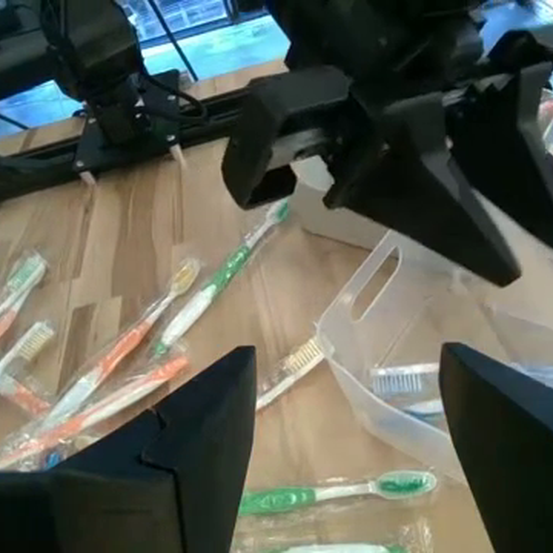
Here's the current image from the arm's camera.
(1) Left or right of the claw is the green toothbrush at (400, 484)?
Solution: right
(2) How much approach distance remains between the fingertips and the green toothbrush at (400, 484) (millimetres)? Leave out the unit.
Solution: 111
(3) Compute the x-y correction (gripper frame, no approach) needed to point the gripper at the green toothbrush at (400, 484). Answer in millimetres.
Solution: right 37; down 140
